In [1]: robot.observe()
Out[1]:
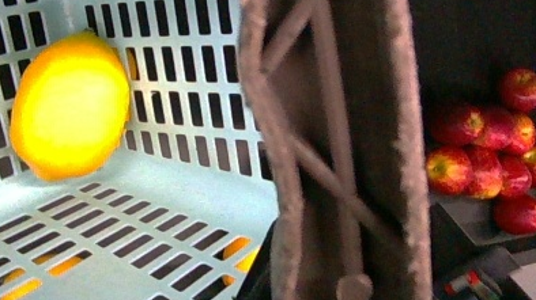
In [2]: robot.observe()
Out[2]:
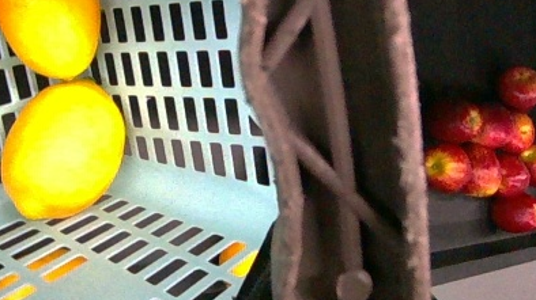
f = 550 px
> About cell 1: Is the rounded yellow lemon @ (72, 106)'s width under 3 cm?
no
